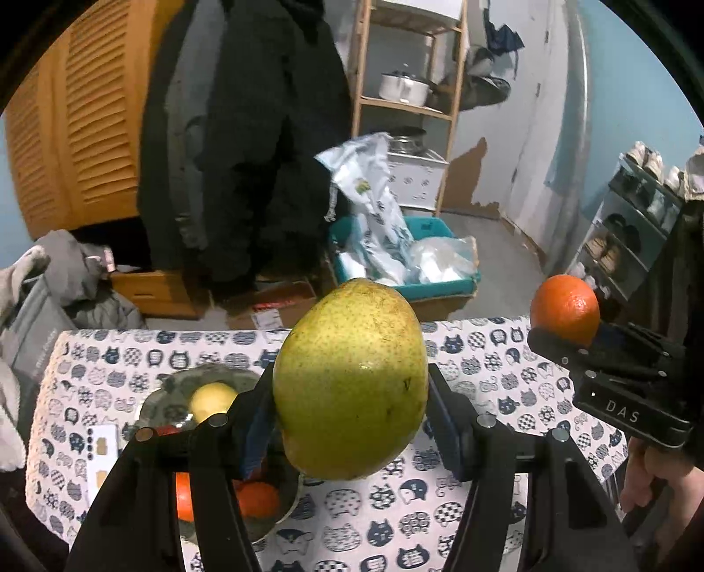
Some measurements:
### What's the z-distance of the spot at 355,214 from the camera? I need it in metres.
0.563

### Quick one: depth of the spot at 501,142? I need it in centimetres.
136.2

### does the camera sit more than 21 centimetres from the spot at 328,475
no

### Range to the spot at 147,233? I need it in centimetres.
50.8

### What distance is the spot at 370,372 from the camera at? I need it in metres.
0.081

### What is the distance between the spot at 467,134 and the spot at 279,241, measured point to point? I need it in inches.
55.8

